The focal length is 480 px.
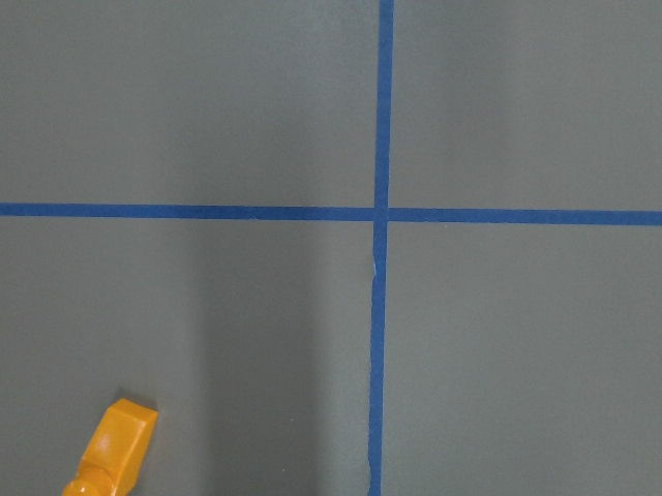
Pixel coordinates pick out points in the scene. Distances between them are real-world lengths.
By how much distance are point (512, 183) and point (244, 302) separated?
0.685 feet

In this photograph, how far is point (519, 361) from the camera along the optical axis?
33.8cm

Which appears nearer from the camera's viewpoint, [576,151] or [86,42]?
[576,151]

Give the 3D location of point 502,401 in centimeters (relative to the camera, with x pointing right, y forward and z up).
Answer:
(12.1, 34.0, -11.0)

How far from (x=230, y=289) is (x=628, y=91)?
310 mm

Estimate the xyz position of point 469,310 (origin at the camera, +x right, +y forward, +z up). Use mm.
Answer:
(97, 339, -45)

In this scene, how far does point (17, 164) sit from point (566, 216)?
40.4 centimetres

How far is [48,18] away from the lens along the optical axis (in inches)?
13.95

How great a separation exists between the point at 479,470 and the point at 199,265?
25.2cm

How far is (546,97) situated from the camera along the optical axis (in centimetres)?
32.8

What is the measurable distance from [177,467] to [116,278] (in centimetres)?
15.1

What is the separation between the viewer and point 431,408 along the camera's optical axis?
344 millimetres

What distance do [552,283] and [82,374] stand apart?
354mm

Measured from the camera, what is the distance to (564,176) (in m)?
0.329

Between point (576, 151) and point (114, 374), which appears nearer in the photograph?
point (576, 151)

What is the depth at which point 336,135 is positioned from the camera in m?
0.341

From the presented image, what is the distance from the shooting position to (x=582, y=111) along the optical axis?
0.326m

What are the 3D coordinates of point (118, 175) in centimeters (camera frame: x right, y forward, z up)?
(-15.9, 35.5, 5.3)

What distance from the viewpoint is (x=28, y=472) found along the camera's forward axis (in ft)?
1.225

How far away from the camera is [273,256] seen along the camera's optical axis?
0.349 metres

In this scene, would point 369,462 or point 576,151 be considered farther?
point 369,462
